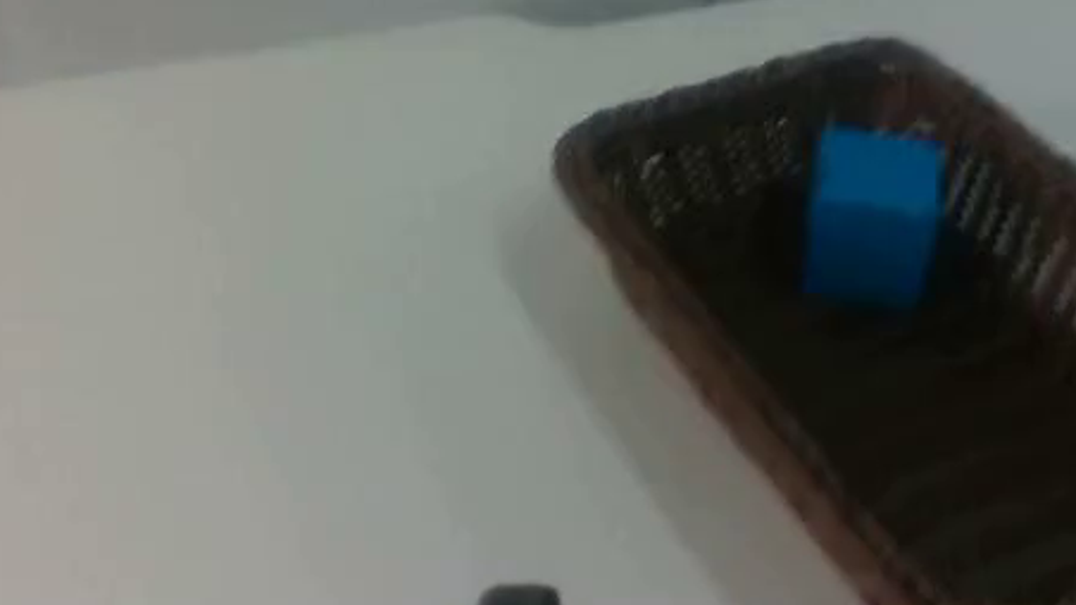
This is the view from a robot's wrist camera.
Is the breadth of the big blue cube at column 874, row 215 smaller than 10 cm?
A. No
B. Yes
B
Depth reading at the big blue cube at column 874, row 215?
A. 115.6 cm
B. 57.4 cm
B
Straight-line distance, the big blue cube at column 874, row 215 to the basket at column 784, row 453?
A. 12.8 cm
B. 18.1 cm
A
For this image, determine the depth of the basket at column 784, row 453.
A. 76.1 cm
B. 31.4 cm
C. 20.1 cm
D. 48.9 cm
D
